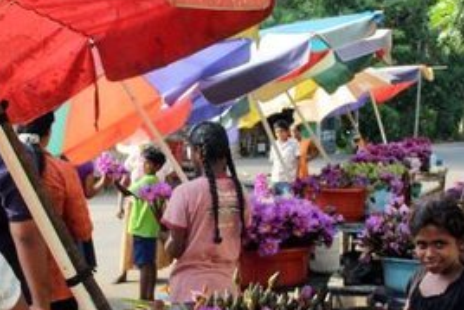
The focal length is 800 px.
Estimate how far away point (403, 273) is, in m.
4.82
